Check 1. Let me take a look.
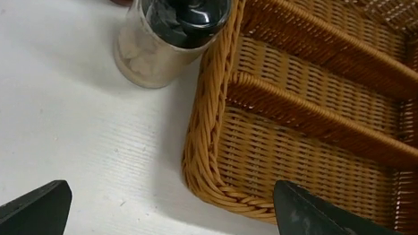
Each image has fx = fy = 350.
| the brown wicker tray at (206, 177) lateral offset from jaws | Right: 23 mm. |
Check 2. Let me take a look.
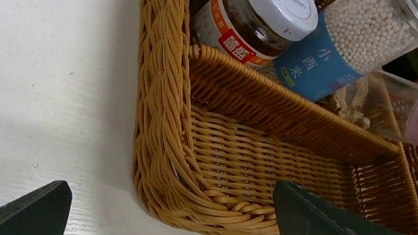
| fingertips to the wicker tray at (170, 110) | 54 mm. |
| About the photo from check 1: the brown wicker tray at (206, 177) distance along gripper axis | 65 mm. |
